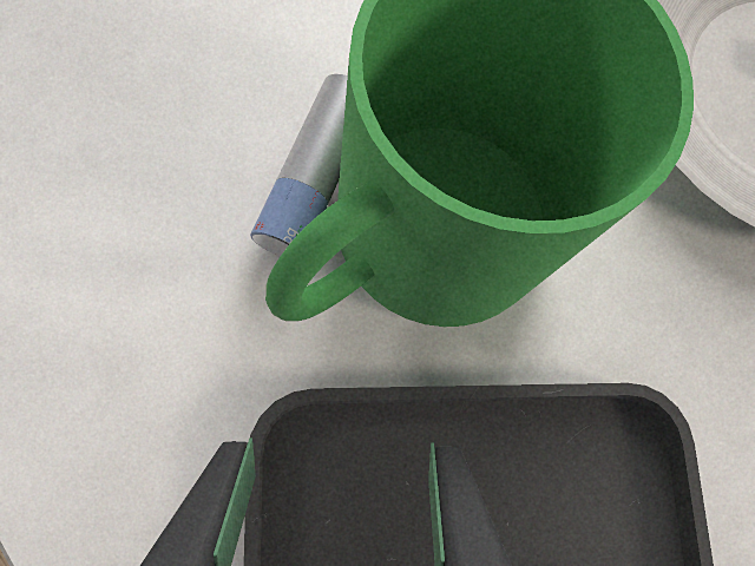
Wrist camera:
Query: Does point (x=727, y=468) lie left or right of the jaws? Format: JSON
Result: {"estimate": "right"}
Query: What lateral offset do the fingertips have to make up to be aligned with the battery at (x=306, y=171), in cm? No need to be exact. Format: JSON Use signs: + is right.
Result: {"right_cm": -2}
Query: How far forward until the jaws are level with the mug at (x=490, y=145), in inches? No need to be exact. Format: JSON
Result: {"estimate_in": 5}
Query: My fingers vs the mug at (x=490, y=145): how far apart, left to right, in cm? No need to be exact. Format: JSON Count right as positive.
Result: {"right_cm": 5}
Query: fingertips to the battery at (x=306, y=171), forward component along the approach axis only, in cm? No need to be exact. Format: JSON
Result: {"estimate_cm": 10}
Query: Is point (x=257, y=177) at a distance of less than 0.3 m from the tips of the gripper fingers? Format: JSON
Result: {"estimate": true}
